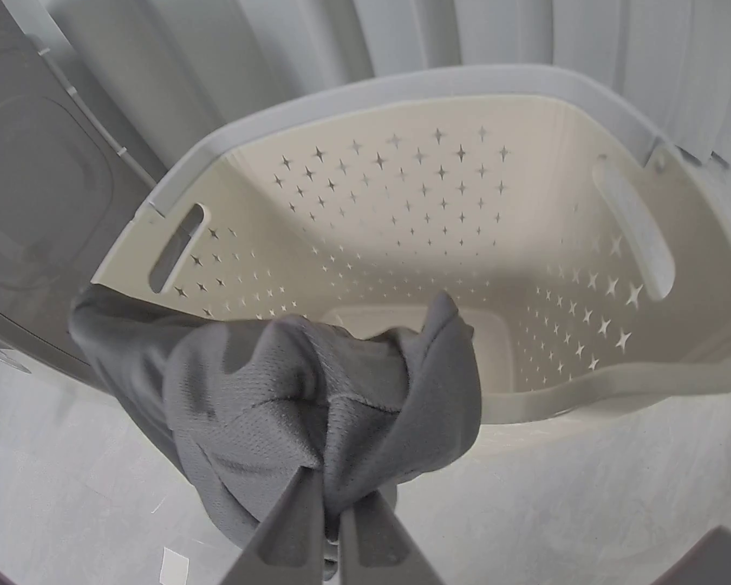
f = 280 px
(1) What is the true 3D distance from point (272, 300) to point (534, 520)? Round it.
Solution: Approximately 0.46 meters
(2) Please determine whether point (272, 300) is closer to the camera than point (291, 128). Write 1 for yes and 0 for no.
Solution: 0
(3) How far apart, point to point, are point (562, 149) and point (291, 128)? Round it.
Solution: Approximately 0.25 meters
